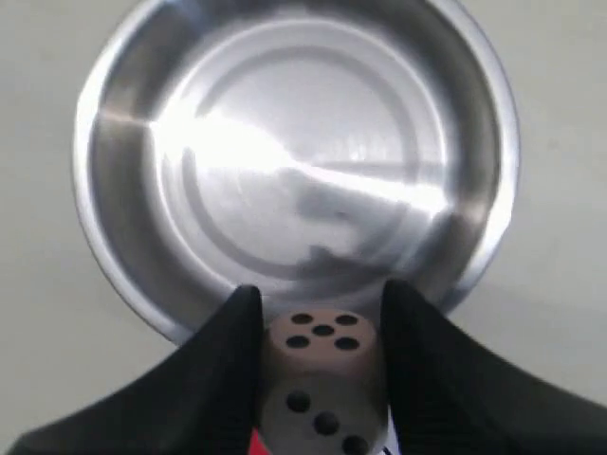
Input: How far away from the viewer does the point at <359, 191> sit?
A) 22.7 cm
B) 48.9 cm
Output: A) 22.7 cm
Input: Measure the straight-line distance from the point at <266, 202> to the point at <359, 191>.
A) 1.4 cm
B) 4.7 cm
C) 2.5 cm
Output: B) 4.7 cm
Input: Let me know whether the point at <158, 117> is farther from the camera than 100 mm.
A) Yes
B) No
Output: A) Yes
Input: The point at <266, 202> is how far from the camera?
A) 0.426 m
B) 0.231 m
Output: B) 0.231 m
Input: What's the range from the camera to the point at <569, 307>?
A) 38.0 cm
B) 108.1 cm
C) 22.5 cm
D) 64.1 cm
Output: C) 22.5 cm
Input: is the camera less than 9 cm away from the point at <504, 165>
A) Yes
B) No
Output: B) No
